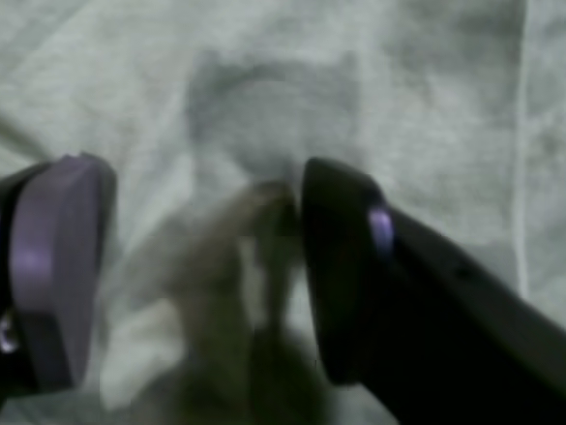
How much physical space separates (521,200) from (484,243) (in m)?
0.013

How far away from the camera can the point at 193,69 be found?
0.115 metres

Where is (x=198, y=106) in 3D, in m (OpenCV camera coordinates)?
(-0.019, -0.024, 0.117)

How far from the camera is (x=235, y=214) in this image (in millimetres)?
120

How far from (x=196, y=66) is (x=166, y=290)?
50 millimetres

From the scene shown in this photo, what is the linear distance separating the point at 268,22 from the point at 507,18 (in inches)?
2.22

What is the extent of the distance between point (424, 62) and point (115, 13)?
2.82 inches

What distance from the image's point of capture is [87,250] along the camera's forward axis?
9.8 centimetres

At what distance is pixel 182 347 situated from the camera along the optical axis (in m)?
0.117

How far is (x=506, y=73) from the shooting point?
0.441 feet

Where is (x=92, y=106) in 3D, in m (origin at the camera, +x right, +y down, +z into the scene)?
(-0.042, -0.023, 0.112)

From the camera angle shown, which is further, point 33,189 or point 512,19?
point 512,19

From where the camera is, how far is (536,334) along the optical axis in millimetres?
70

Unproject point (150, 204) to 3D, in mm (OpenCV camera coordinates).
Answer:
(-30, -2, 115)

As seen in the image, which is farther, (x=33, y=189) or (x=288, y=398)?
(x=288, y=398)

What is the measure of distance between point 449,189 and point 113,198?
77 millimetres

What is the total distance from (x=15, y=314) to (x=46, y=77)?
57mm

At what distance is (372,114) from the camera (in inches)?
5.01

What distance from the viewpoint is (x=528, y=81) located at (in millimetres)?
135

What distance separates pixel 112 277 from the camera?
0.375 feet

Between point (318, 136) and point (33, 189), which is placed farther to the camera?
point (318, 136)
